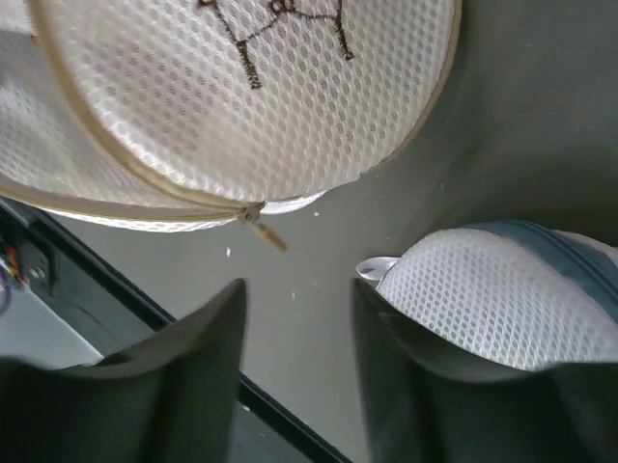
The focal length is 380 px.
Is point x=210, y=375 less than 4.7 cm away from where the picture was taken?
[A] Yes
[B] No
[B] No
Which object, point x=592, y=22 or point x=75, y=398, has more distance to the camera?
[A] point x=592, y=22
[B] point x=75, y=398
[A] point x=592, y=22
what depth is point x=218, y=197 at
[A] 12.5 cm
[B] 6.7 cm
[A] 12.5 cm
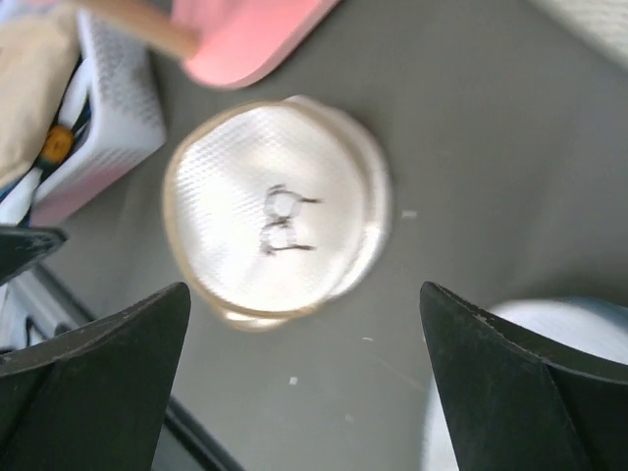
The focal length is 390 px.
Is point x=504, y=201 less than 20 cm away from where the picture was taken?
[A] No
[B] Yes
[A] No
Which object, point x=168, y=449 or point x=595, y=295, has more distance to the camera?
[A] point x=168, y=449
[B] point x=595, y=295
[A] point x=168, y=449
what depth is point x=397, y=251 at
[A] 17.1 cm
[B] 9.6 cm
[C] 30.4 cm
[C] 30.4 cm
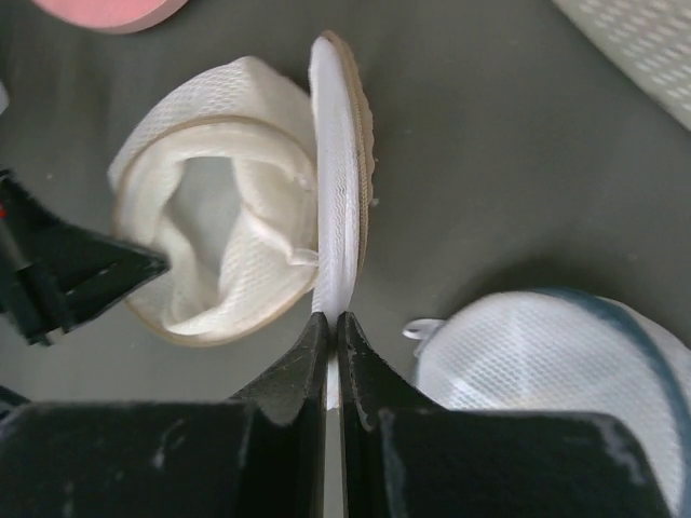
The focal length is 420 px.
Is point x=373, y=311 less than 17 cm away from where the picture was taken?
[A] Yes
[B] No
[B] No
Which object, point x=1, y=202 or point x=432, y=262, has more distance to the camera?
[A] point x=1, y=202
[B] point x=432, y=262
[B] point x=432, y=262
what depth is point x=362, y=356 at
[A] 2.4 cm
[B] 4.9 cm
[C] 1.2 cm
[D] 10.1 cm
[D] 10.1 cm
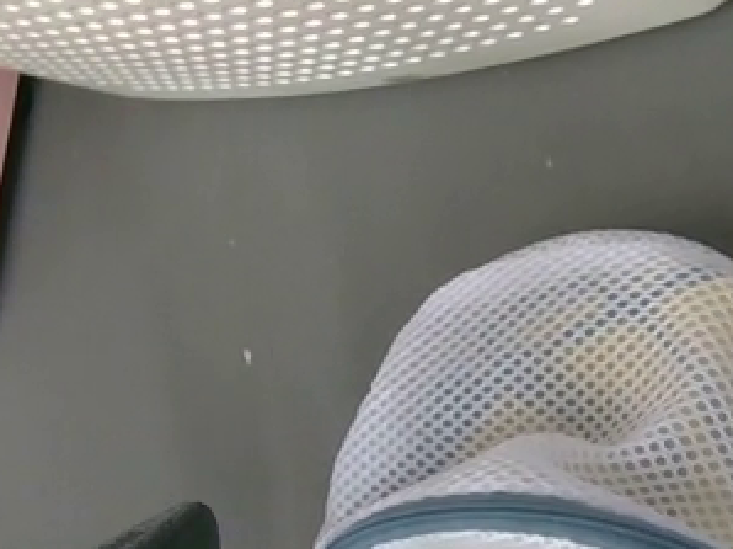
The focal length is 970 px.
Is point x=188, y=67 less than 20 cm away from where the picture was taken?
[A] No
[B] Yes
[A] No
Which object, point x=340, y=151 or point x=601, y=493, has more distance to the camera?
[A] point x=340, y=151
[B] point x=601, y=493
[A] point x=340, y=151
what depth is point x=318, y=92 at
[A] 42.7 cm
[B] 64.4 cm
[A] 42.7 cm
